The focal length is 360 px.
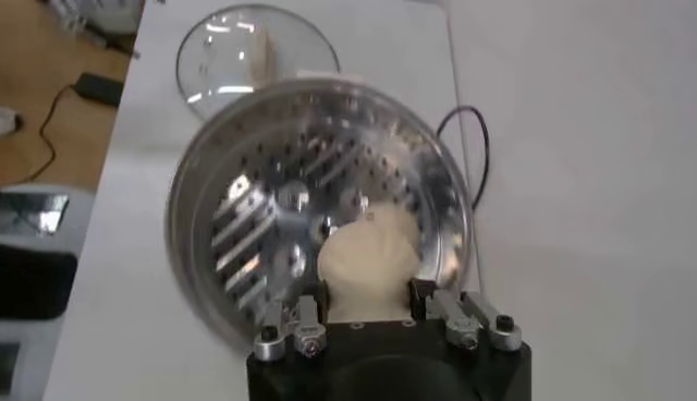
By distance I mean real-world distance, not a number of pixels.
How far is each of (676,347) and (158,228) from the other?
66.8 cm

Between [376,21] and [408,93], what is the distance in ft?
0.56

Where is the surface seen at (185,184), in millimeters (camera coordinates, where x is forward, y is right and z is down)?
(338, -157, -19)

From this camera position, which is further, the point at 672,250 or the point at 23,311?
the point at 23,311

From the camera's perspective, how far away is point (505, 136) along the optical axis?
23.83 inches

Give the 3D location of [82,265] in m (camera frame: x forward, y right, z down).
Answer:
(0.493, -0.372, 0.083)

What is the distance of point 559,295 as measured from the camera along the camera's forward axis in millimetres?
498

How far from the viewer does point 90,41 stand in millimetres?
1459

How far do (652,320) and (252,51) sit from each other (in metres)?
0.69

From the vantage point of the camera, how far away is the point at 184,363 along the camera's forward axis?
469 mm

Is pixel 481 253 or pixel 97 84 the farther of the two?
pixel 97 84

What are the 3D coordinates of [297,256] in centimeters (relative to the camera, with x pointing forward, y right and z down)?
(39.6, -6.0, 5.7)

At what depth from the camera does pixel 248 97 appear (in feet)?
1.20

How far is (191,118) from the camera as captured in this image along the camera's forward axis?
592 millimetres

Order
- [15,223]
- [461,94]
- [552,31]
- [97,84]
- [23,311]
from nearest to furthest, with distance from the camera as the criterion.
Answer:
1. [552,31]
2. [461,94]
3. [23,311]
4. [15,223]
5. [97,84]

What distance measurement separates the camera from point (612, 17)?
510 millimetres

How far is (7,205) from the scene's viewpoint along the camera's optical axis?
1.01 m

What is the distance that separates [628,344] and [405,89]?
50.2 cm

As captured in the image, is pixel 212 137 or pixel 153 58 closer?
pixel 212 137

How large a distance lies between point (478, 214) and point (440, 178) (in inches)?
9.71

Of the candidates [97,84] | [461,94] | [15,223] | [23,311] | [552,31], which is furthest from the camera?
[97,84]

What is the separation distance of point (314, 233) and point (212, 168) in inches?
5.15

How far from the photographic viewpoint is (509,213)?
0.58m
